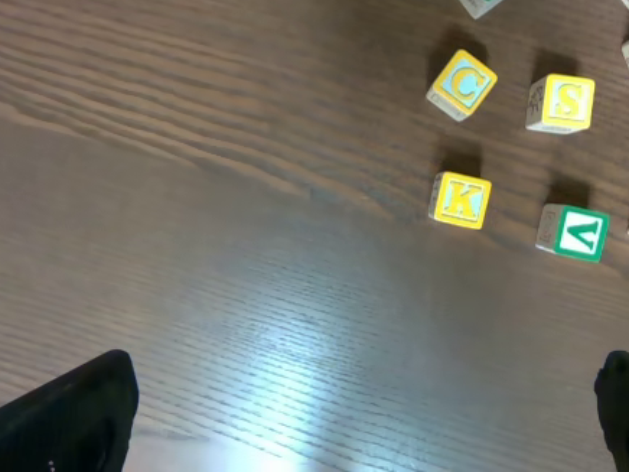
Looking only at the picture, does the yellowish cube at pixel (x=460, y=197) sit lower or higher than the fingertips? Higher
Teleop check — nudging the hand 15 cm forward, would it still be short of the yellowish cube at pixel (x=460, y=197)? Yep
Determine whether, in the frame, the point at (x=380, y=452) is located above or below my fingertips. Below
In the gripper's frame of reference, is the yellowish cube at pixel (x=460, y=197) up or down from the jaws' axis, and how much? 4.5 cm down
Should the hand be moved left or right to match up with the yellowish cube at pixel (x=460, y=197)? Right
